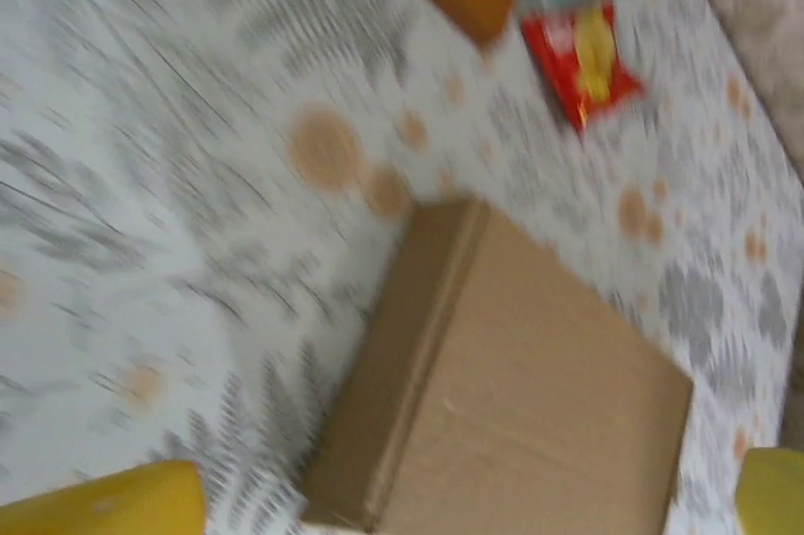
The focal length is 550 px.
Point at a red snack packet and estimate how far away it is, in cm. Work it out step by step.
Pixel: (571, 43)
Edges: (563, 13), (614, 104)
Size in pixels = √((614 - 563)² + (104 - 13)²) = 104 px
Real size ≈ 7.6 cm
Distance from the camera = focal length · real size / size in pixels = 550 · 7.6 / 104 = 40.2 cm
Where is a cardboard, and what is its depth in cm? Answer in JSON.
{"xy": [507, 422], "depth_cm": 28.5}
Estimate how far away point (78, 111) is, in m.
0.199
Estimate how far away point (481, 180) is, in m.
0.343
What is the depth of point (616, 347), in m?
0.359
